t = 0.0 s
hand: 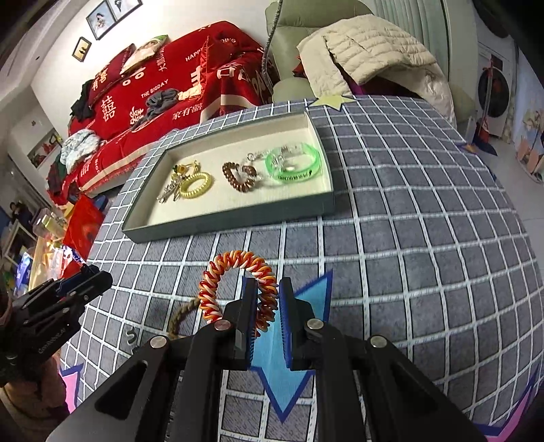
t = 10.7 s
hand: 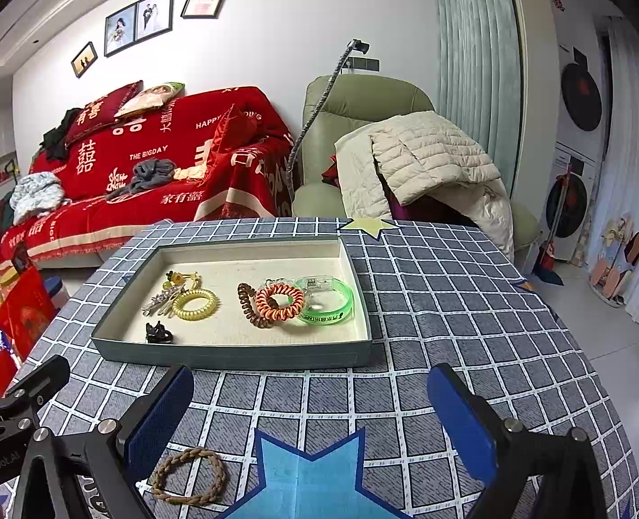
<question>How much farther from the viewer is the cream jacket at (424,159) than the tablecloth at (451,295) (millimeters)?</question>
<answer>331</answer>
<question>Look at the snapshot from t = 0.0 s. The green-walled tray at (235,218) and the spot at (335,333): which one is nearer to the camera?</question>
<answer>spot at (335,333)</answer>
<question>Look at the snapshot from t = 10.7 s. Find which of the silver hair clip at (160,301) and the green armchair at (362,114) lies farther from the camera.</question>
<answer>green armchair</answer>
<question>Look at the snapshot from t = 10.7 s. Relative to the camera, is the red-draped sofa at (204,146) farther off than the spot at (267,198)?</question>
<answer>yes</answer>
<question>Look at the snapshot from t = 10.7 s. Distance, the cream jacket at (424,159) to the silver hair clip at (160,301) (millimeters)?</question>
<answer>677</answer>
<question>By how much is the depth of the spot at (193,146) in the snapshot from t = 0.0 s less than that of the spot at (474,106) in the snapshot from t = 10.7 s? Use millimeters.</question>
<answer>752</answer>
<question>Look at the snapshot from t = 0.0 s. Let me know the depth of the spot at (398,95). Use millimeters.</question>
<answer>489</answer>
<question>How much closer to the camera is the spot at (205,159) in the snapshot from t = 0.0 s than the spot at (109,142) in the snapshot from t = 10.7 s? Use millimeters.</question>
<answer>1060</answer>
